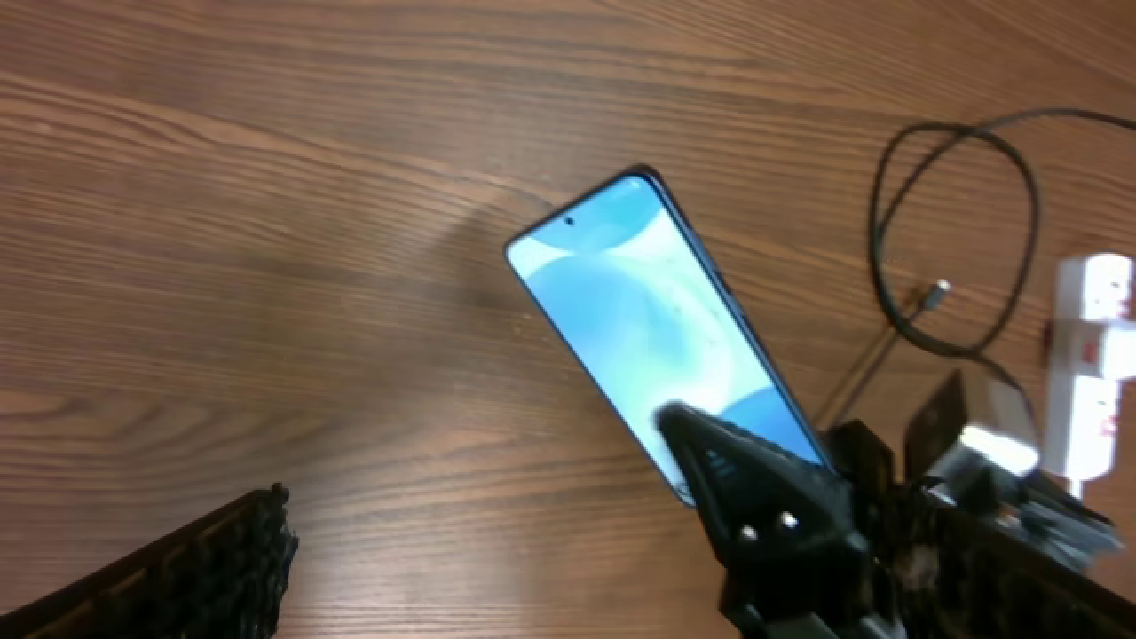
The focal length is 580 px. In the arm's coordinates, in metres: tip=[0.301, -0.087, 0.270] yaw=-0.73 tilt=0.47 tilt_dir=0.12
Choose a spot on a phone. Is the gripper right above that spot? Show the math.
Phone: at (616, 272)
Spot straight below the gripper: (425, 324)
Error right in the picture ≈ 0.059 m
Error up in the picture ≈ 0.038 m
Picture right, in the arm's axes = (cos(yaw), sin(yaw)) = (cos(-0.73), sin(-0.73)) = (0.745, -0.667)
Picture up, in the arm's axes = (-sin(yaw), cos(yaw)) = (0.667, 0.745)
Move = error right · picture right + error up · picture up = 0.059 · (0.745, -0.667) + 0.038 · (0.667, 0.745) = (0.069, -0.011) m
Goal = tip + move = (0.301, -0.087) + (0.069, -0.011) = (0.370, -0.098) m
Length of the move = √(0.069² + (-0.011)²) = 0.070 m
Lined up (within 0.02 m)? 0.070 ≥ 0.02, so no
